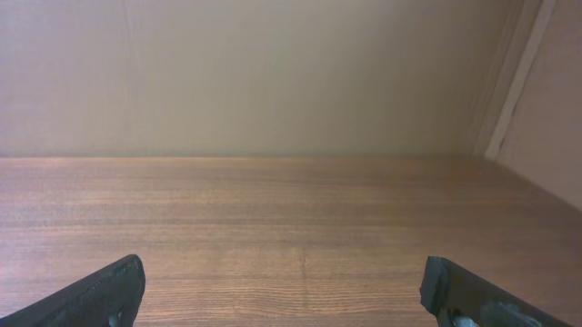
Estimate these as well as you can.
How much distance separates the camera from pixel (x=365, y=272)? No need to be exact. That's 35 cm.
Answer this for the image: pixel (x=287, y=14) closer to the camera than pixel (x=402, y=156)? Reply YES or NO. YES
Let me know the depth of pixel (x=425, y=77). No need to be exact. I'd say 61 cm.
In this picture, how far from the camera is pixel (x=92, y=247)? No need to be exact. Roughly 36 cm from the viewpoint.
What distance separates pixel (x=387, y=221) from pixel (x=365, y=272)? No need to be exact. They're about 12 cm apart.
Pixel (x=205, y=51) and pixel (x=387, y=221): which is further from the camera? Pixel (x=205, y=51), by depth.
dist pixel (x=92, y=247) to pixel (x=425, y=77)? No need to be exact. Estimated: 65 cm.
